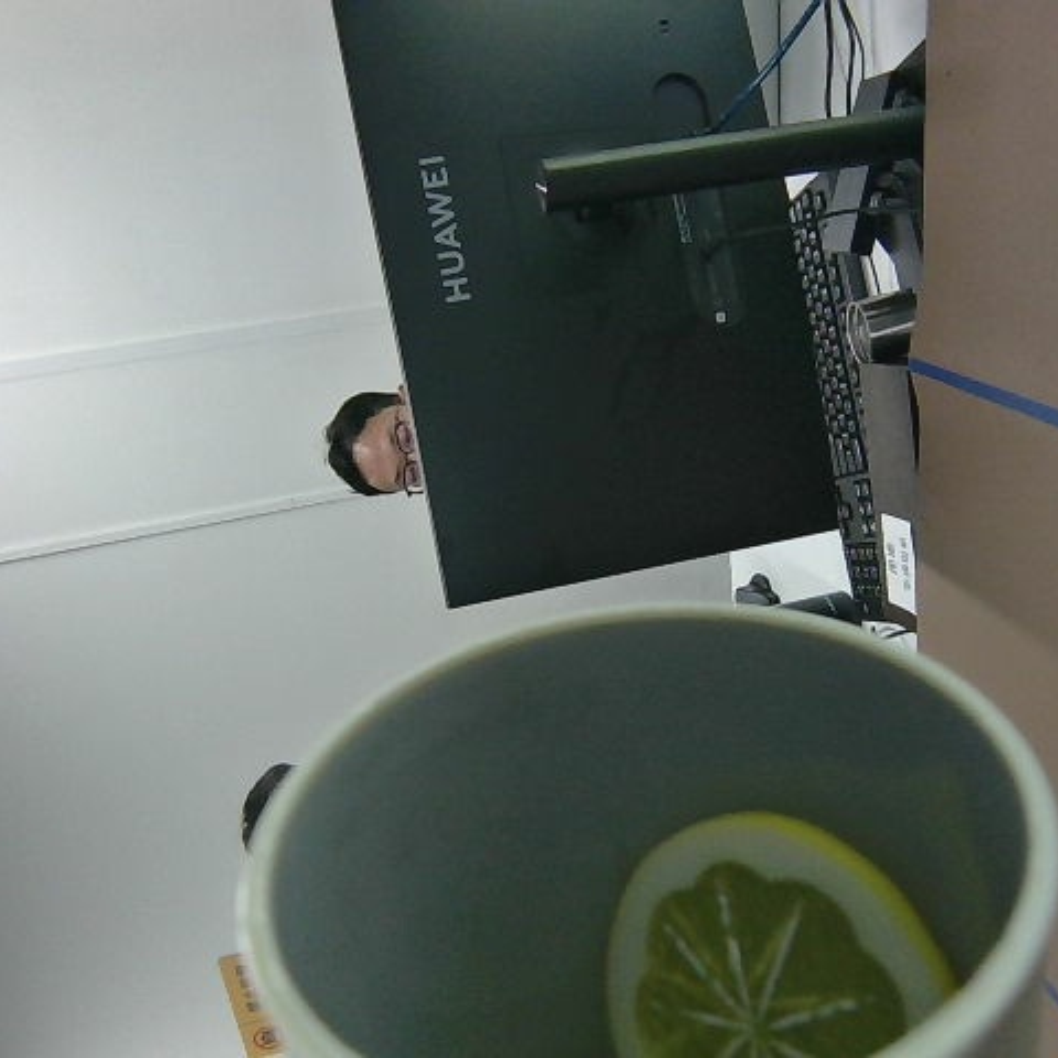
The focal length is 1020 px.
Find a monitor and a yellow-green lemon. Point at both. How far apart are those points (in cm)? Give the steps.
Monitor: at (591, 287), depth ≈ 76.1 cm
Yellow-green lemon: at (768, 948), depth ≈ 13.9 cm
Difference in the image plane ≈ 23.7 cm
Depth difference = 76.1 − 13.9 = 62.2 cm
Straight-line distance = √(difference in the image plane² + depth difference²) = √(23.7² + 62.2²) = 66.6 cm
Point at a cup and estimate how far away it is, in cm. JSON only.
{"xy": [547, 816], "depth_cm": 14.9}
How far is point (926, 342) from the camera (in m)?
0.688
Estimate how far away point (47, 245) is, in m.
2.251
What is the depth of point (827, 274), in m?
0.971
